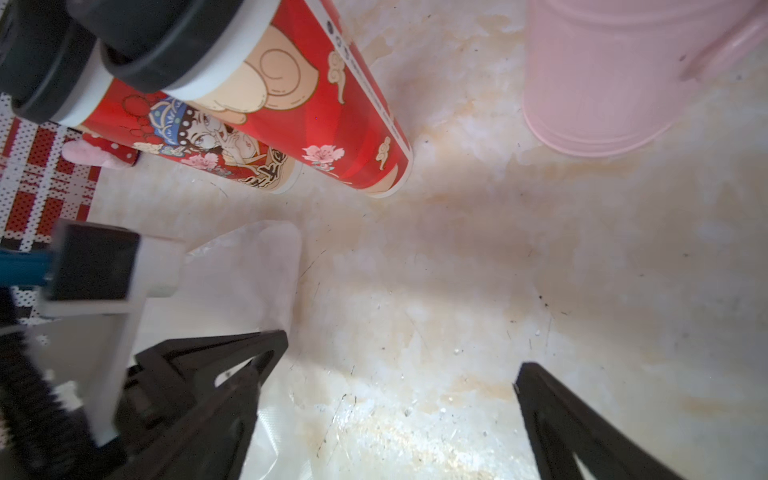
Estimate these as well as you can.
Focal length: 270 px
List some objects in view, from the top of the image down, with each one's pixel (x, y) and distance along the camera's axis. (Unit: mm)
red paper cup: [285, 74]; 107 mm
pink mug: [604, 78]; 119 mm
red paper cup: [159, 123]; 175 mm

